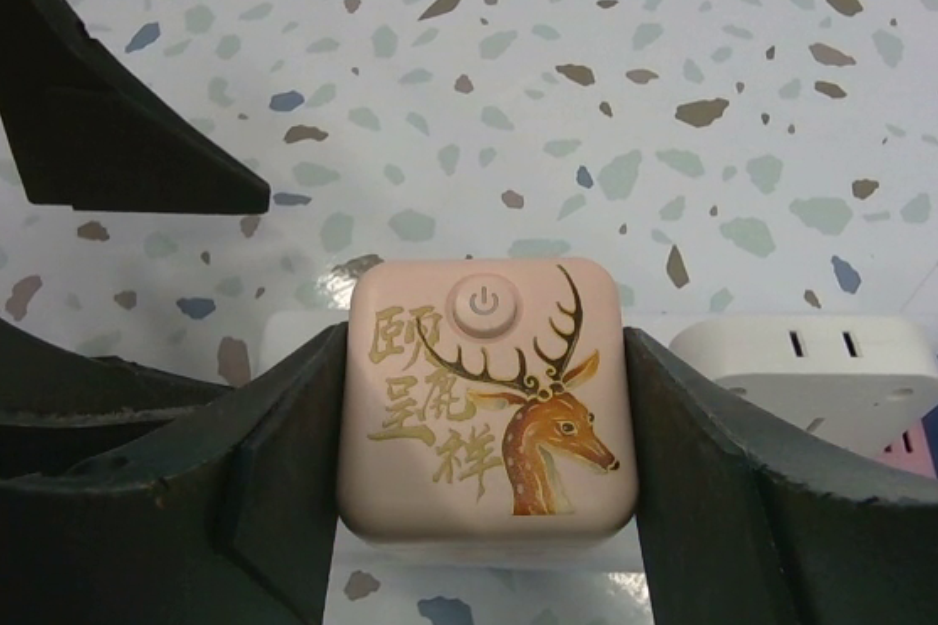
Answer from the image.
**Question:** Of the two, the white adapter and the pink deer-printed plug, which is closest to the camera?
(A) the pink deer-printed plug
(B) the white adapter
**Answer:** A

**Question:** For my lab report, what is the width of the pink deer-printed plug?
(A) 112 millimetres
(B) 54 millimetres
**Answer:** B

